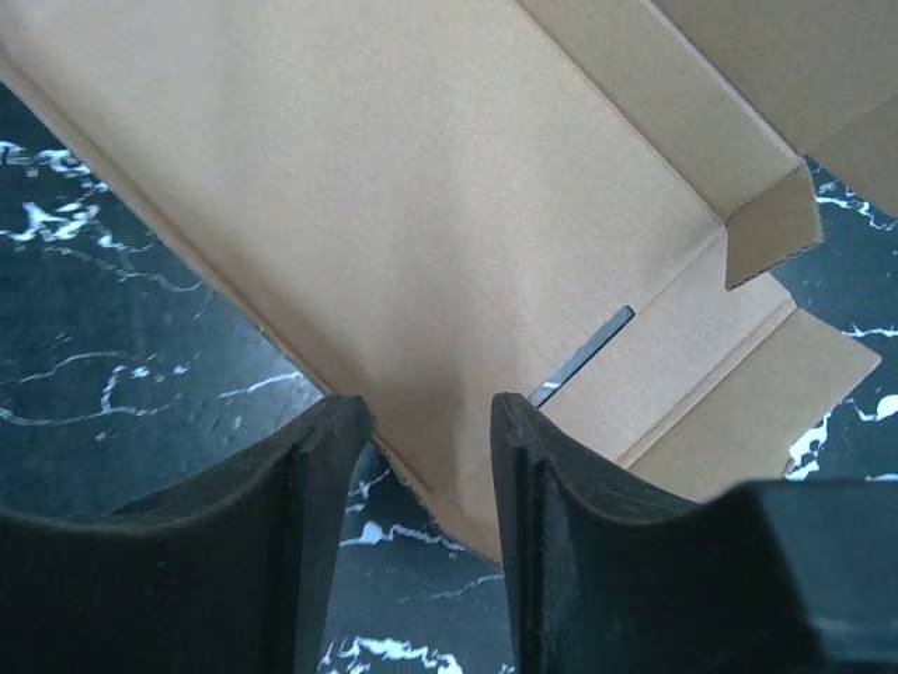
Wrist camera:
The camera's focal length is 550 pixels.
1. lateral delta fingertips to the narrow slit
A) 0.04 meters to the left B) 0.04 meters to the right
B
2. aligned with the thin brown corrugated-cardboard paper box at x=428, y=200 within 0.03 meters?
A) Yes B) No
A
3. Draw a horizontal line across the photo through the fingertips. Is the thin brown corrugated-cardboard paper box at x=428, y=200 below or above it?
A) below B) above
B
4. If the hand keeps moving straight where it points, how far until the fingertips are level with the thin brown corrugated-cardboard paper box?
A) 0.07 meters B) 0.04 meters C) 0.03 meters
A
